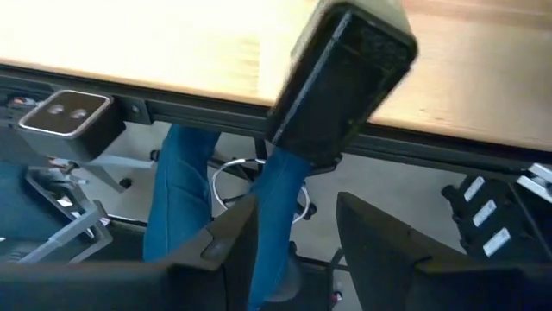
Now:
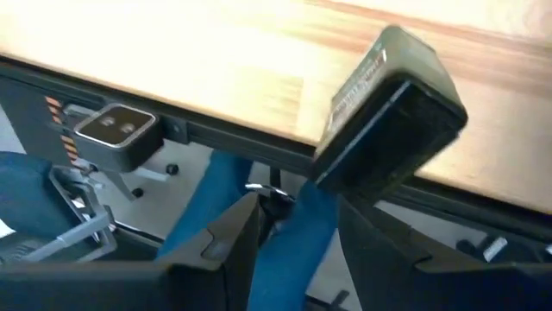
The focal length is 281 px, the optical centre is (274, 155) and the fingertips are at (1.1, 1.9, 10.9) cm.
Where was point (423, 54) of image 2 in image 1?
out of view
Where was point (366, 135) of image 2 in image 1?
[315, 81]
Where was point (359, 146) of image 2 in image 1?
[309, 95]
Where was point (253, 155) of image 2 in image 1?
[219, 126]
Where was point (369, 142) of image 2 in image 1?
[319, 89]
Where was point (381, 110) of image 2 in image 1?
[326, 50]
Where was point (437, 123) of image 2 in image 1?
[386, 56]
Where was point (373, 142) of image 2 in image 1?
[321, 88]
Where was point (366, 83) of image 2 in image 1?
[312, 24]
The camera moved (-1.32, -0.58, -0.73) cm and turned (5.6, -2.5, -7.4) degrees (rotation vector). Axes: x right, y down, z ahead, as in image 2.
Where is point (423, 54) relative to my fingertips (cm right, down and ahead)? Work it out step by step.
Match in image 1: out of view, so can't triangulate
Estimated depth ~ 11.6 cm
Right of the camera = (x - centre x) * depth / focal length = (423 - 274) * 11.6 / 281 = 6.2 cm
Down from the camera = (y - centre y) * depth / focal length = (54 - 155) * 11.6 / 281 = -4.2 cm
From the fingertips = (right, down, depth) - fingertips = (6.2, -4.2, 11.6) - (1.1, 1.9, 10.9) = (5.1, -6.1, 0.7) cm
Is that point where the fingertips would close? no
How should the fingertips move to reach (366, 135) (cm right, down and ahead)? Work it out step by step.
Match in image 1: (315, 81)
Lens distortion: small
Without the rotation = (315, 81) rotated by (-5.6, 2.5, 7.4) degrees = (334, 116)
Disparity in x = 334 - 366 = -32 px
Pixels from centre = 334 - 274 = 60 px
Depth = (focal length * move right - pixels from centre * move ahead) / disparity = (281 * (-1.32) - 60 * (-0.73)) / (-32) = (-370.92 - (-43.8)) / (-32) = -327.12 / (-32) = 10.2 cm
Right of the camera = (x - centre x) * depth / focal length = (366 - 274) * 10.2 / 281 = 3.3 cm
Down from the camera = (y - centre y) * depth / focal length = (135 - 155) * 10.2 / 281 = -0.7 cm
From the fingertips = (right, down, depth) - fingertips = (3.3, -0.7, 10.2) - (1.1, 1.9, 10.9) = (2.2, -2.6, -0.7) cm
Is that point where the fingertips would close? no
